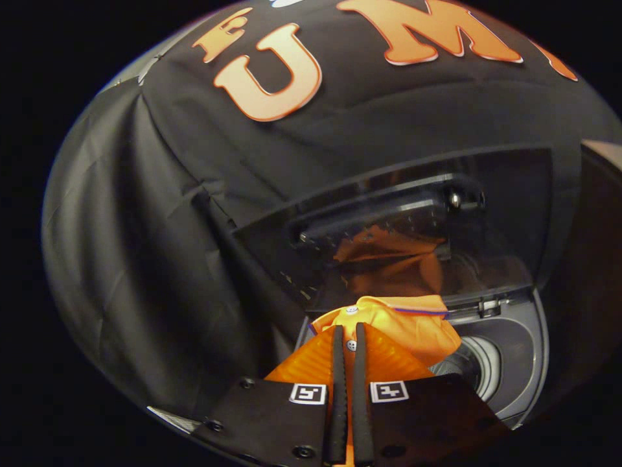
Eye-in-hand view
Relative to the camera, pixel (211, 218) is deeper than pixel (412, 151) by 0.269 m.
Along the depth axis, pixel (203, 218) lies beyond pixel (422, 154) by 0.247 m.
From the look of it, pixel (249, 280) is 0.782 m from the camera.
The distance between the camera and pixel (251, 109) comes out to 0.479 m.
